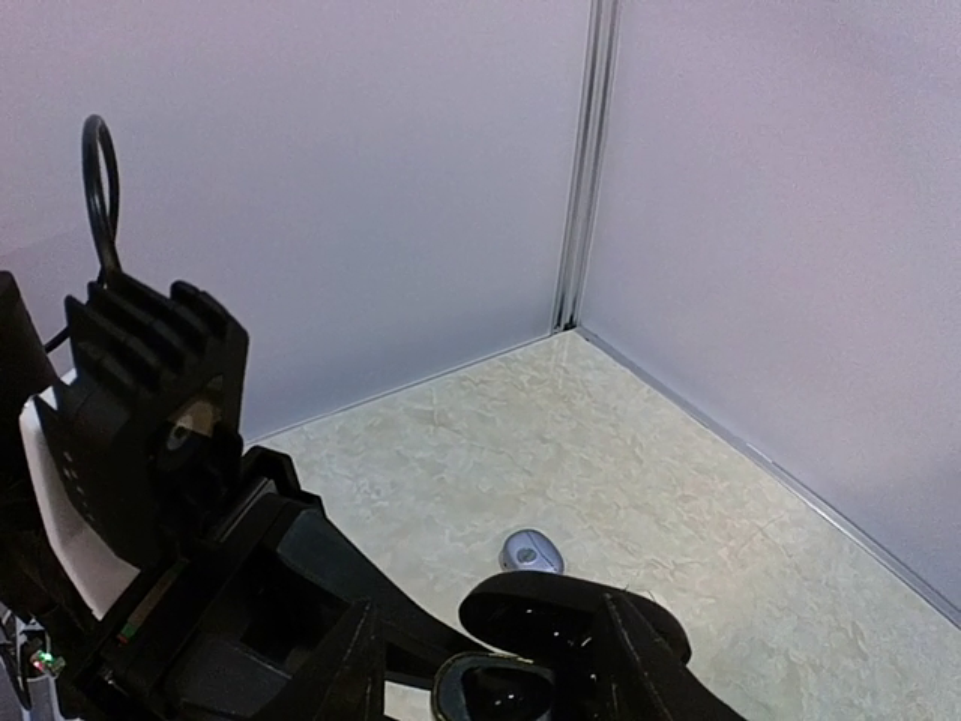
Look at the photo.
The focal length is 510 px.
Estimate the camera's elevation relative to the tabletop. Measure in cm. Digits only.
42.0
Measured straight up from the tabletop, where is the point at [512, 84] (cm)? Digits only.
36.9
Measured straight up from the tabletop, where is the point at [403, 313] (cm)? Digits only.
7.5
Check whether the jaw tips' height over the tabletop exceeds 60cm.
no
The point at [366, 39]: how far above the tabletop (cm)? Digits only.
42.5
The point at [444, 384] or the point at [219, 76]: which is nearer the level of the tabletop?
point at [444, 384]
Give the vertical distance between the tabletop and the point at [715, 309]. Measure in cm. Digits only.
13.3
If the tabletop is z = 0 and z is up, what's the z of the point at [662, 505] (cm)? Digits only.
0.0
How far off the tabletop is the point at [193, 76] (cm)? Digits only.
40.5
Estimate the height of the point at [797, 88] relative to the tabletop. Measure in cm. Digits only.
43.0
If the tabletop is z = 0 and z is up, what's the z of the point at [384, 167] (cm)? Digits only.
27.6
